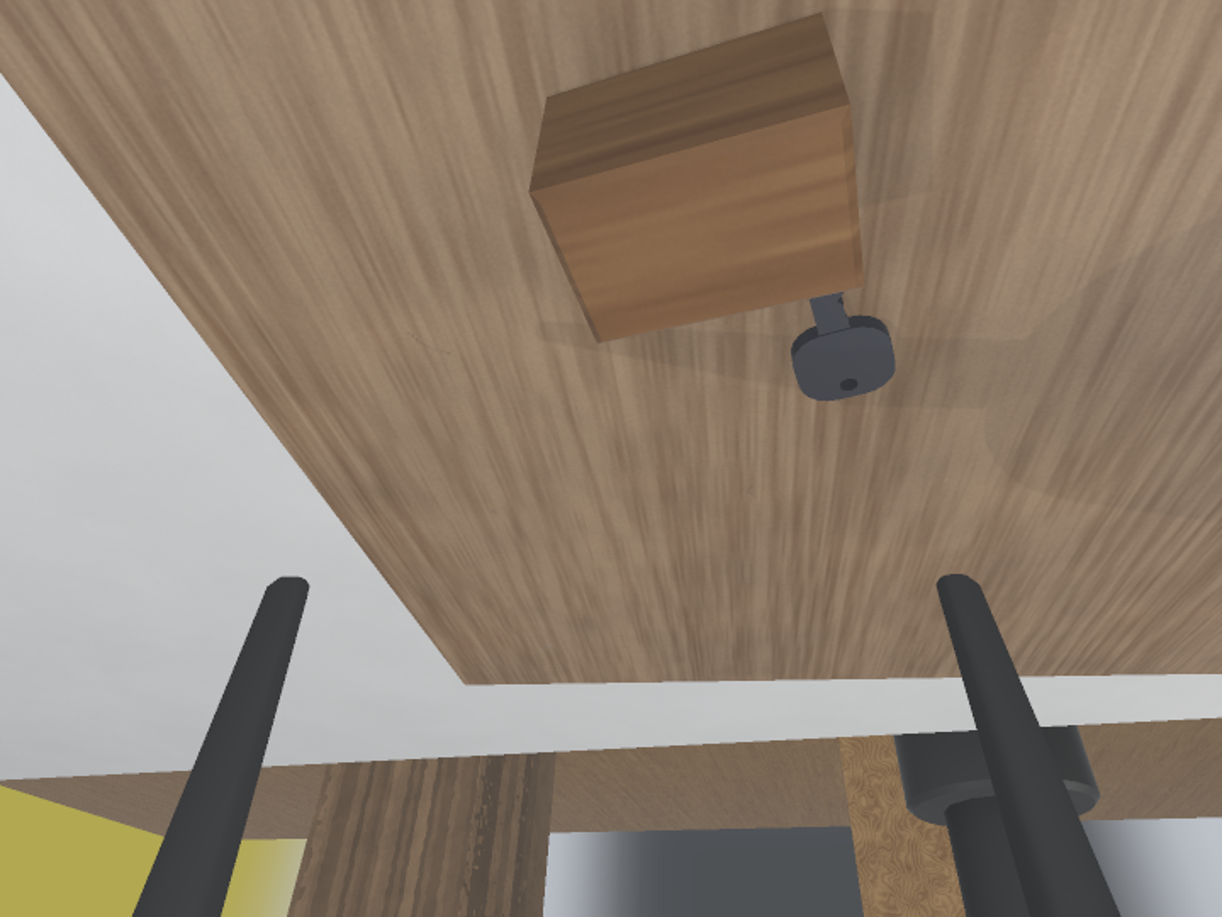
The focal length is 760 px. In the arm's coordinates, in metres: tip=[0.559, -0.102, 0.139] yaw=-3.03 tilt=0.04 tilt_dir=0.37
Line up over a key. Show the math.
Key: pixel (842, 352)
Going straight down, the gripper lands at: (631, 312)
Error right in the image ≈ 0.045 m
Error up in the image ≈ -0.007 m
Image right, in the arm's axes = (cos(yaw), sin(yaw)) = (cos(-3.03), sin(-3.03)) = (-0.994, -0.111)
Image up, in the arm's axes = (-sin(yaw), cos(yaw)) = (0.111, -0.994)
Move = error right × image right + error up × image up = 0.045 × (-0.994, -0.111) + (-0.007) × (0.111, -0.994) = (-0.046, 0.002) m
Target = tip + move = (0.559, -0.102) + (-0.046, 0.002) = (0.513, -0.100) m
Distance to move = √((-0.046)² + 0.002²) = 0.046 m
Already lined up (within 0.02 m)? 0.046 ≥ 0.02, so no
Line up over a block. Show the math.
Block: pixel (703, 184)
Going straight down, the gripper lands at: (631, 312)
Error right in the image ≈ 0.011 m
Error up in the image ≈ 0.049 m
Image right, in the arm's axes = (cos(yaw), sin(yaw)) = (cos(-3.03), sin(-3.03)) = (-0.994, -0.111)
Image up, in the arm's axes = (-sin(yaw), cos(yaw)) = (0.111, -0.994)
Move = error right × image right + error up × image up = 0.011 × (-0.994, -0.111) + 0.049 × (0.111, -0.994) = (-0.005, -0.050) m
Target = tip + move = (0.559, -0.102) + (-0.005, -0.050) = (0.554, -0.152) m
Distance to move = √((-0.005)² + (-0.050)²) = 0.050 m
Already lined up (within 0.02 m)? 0.050 ≥ 0.02, so no
